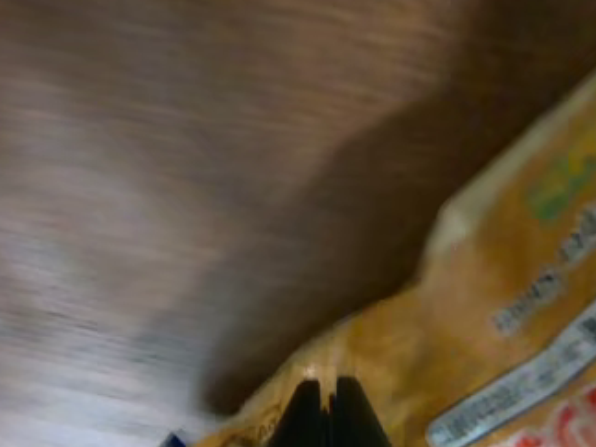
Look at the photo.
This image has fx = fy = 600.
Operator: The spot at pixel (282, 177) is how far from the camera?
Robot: Roughly 112 millimeters
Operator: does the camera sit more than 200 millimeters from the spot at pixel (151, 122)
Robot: No
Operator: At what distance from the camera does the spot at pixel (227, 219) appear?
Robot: Roughly 120 millimeters
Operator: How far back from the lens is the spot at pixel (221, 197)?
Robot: Roughly 118 millimeters
